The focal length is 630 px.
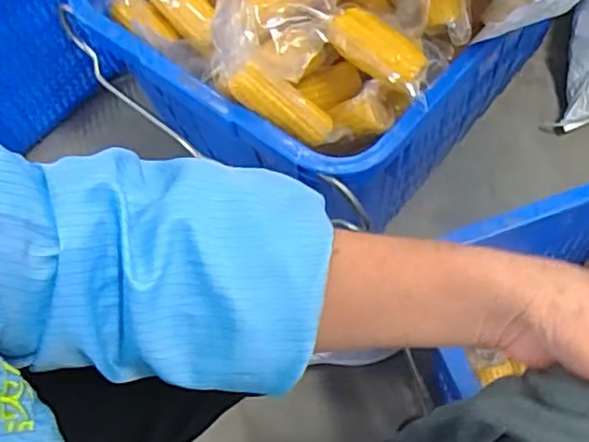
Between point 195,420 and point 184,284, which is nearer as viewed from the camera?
point 184,284

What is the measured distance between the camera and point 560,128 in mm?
935

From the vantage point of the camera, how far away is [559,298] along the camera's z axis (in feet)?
0.929

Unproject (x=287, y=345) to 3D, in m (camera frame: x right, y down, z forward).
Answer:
(-0.003, 0.063, 0.317)

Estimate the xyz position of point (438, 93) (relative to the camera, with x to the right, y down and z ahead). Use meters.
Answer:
(0.146, -0.127, 0.632)

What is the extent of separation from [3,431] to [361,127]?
0.482 meters

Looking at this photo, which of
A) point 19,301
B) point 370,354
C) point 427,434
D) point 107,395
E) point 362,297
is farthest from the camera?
point 370,354

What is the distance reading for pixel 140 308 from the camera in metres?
0.312

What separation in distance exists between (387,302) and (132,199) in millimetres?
142

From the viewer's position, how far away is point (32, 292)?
28.4cm

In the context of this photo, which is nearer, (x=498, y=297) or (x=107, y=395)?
(x=498, y=297)

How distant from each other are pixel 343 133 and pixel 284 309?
0.369 meters

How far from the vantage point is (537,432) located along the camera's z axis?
0.926ft

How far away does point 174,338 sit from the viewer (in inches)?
12.68

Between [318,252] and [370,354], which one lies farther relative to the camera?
[370,354]

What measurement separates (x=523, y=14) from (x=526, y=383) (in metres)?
0.410

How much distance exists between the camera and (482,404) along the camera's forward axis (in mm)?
310

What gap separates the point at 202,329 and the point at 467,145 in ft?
2.424

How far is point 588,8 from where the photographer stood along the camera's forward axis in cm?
90.3

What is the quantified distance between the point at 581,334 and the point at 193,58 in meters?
0.533

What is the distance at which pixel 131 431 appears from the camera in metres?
0.462

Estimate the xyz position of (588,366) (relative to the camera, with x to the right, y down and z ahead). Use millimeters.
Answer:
(141, 69, 282)

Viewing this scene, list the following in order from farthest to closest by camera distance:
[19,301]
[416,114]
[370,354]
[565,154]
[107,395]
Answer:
[565,154] > [370,354] > [416,114] > [107,395] > [19,301]
